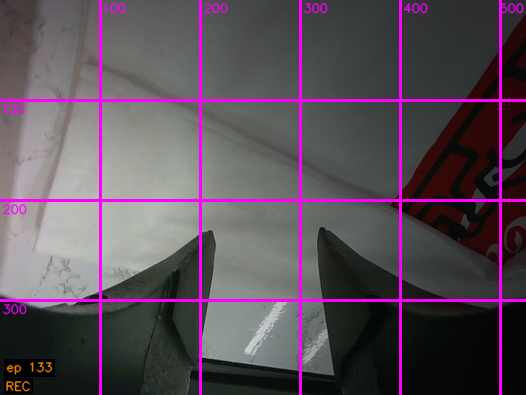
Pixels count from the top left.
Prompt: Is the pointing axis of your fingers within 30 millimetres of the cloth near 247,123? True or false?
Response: true

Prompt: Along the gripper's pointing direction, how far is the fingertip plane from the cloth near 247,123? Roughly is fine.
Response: 80 millimetres

